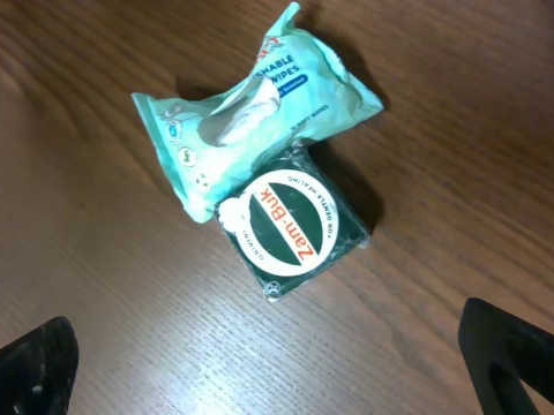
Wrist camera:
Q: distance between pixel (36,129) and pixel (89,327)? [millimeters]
148 mm
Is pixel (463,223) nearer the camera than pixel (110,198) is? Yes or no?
Yes
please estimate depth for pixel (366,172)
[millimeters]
211 mm
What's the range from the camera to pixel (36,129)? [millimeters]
264 mm
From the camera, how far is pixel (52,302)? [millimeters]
258 mm
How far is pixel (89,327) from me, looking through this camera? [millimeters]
250 mm
